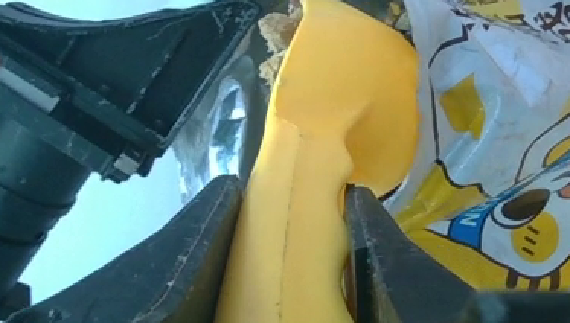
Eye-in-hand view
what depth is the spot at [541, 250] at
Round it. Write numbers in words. Twenty-eight centimetres.
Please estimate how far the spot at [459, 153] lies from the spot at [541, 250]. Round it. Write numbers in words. Nine centimetres.
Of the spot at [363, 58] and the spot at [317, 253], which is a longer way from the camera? The spot at [363, 58].
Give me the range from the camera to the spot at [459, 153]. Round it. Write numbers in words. Twenty-two centimetres.
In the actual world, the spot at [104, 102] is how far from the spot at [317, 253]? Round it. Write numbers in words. Twenty-one centimetres.
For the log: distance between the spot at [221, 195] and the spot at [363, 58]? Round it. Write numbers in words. Seven centimetres.
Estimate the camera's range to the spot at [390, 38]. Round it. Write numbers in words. Eighteen centimetres.
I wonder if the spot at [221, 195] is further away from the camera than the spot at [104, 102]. No.
